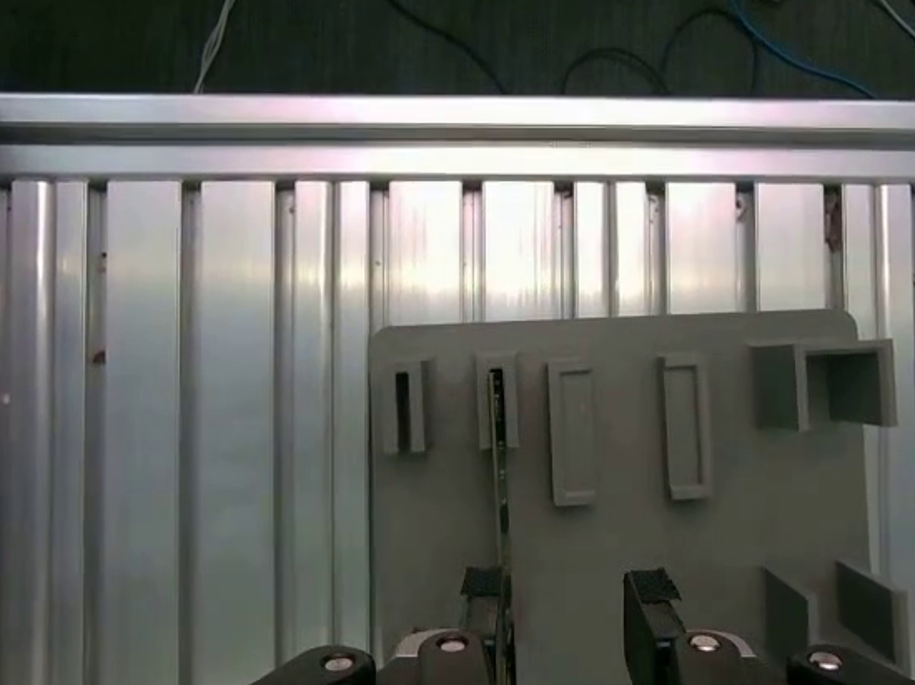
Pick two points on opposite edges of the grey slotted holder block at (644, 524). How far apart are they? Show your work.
Real span ≈ 20.8 cm
Opposite edges: (373, 534), (866, 516)
Span in the image = √((866 − 373)² + (534 − 516)²) = 493 px
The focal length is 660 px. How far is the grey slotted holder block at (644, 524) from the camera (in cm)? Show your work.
Distance from the camera = focal length × real span / span in the image = 660 × 20.8 / 493 = 27.8 cm
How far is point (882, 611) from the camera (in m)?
0.247
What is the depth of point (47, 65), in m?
1.097
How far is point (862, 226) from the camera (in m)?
0.290
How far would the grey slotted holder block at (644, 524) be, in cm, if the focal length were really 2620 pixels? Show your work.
Distance from the camera = focal length × real span / span in the image = 2620 × 20.8 / 493 = 110.5 cm
